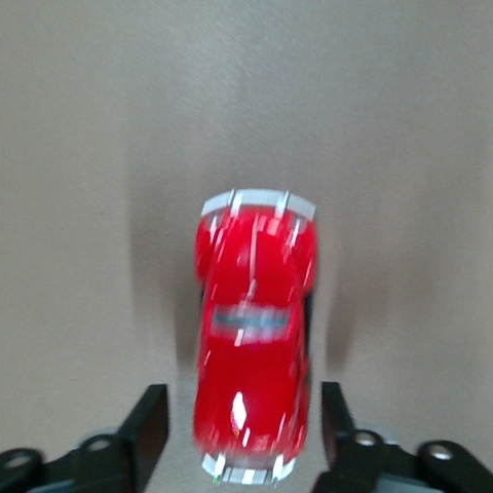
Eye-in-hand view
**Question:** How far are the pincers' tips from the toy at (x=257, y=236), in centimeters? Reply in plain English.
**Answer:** From the end effector fingertips to the toy at (x=257, y=236) it is 7.3 centimeters.

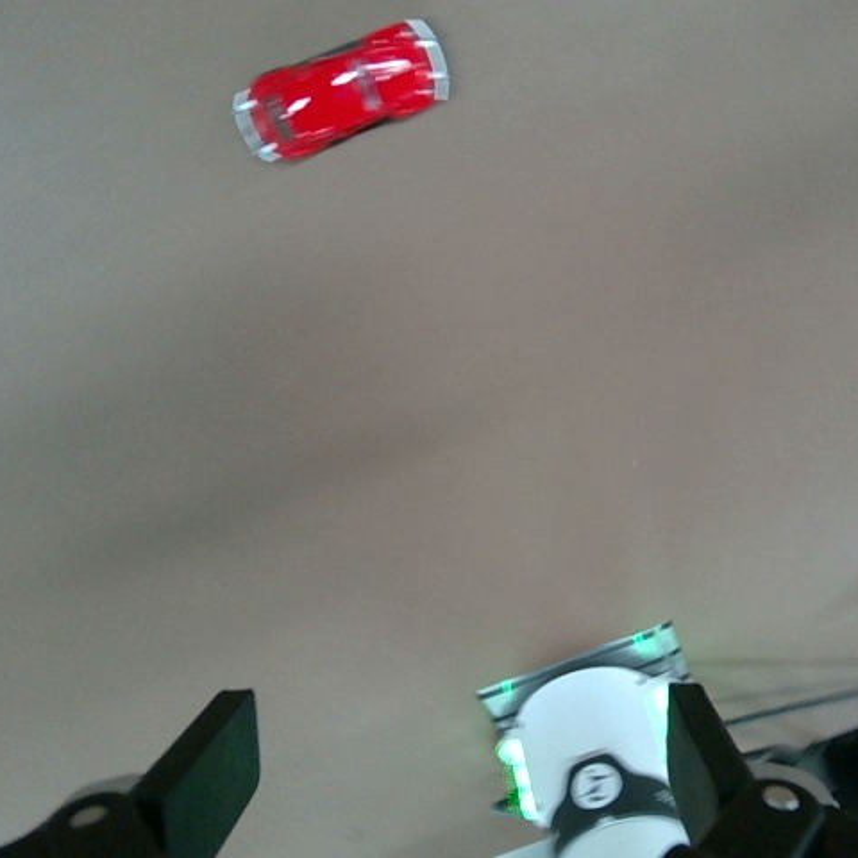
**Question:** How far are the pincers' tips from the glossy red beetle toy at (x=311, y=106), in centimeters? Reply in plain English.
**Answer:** From the end effector fingertips to the glossy red beetle toy at (x=311, y=106) it is 34.3 centimeters.

